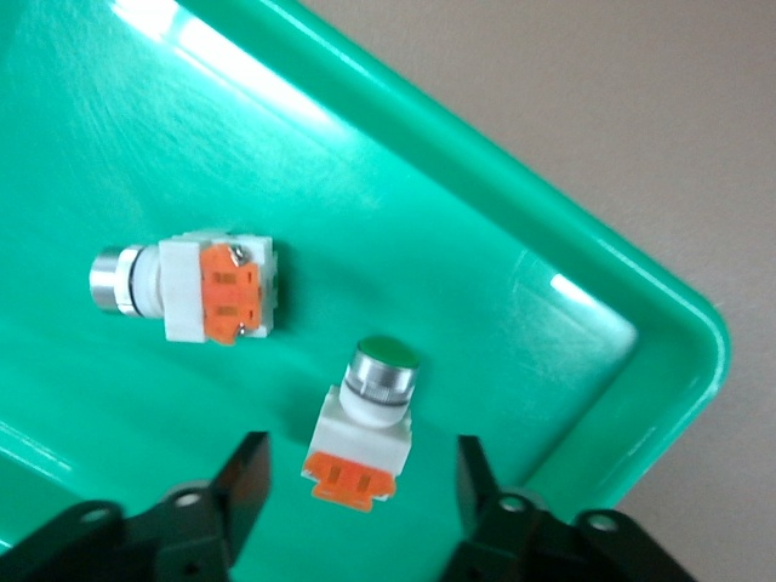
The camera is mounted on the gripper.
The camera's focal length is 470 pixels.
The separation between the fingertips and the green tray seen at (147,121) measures 15 centimetres.
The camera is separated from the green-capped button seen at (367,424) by 18 centimetres.
